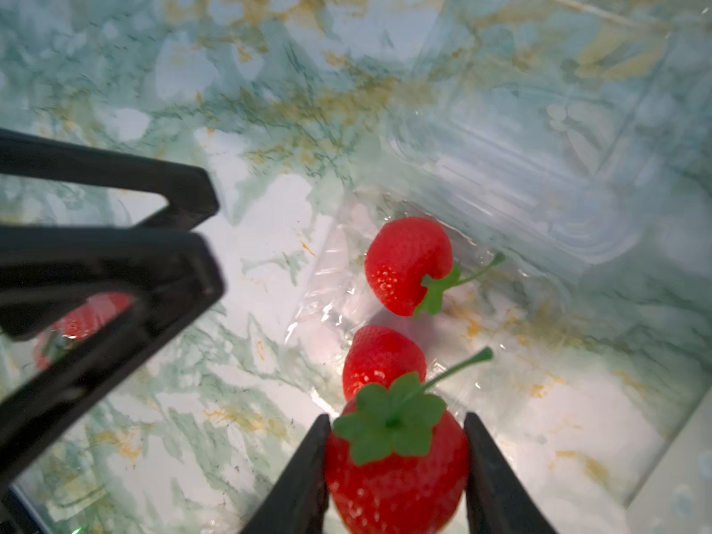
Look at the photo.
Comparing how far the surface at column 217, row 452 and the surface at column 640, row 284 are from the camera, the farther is the surface at column 217, row 452.
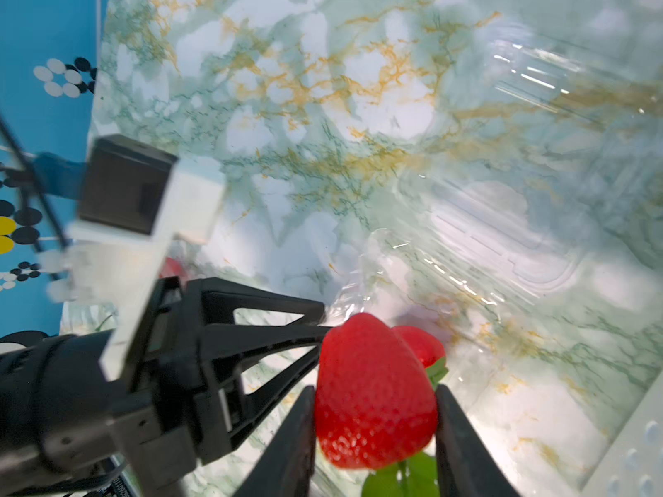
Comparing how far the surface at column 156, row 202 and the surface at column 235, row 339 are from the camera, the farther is the surface at column 235, row 339.
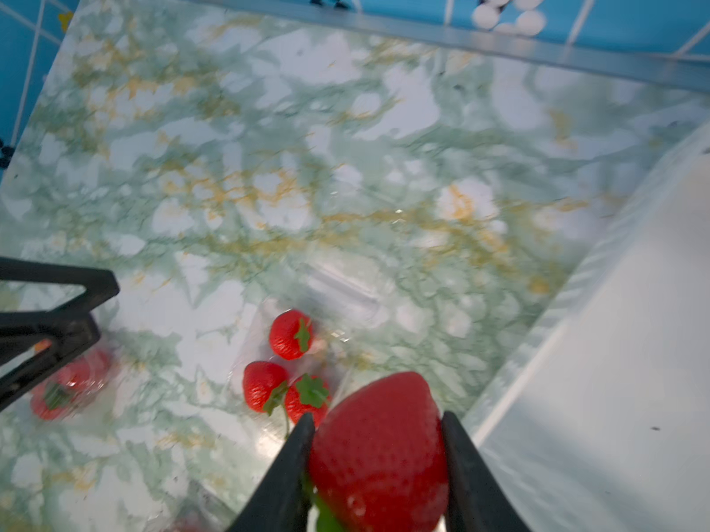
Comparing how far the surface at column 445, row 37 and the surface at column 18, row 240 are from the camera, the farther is the surface at column 18, row 240.
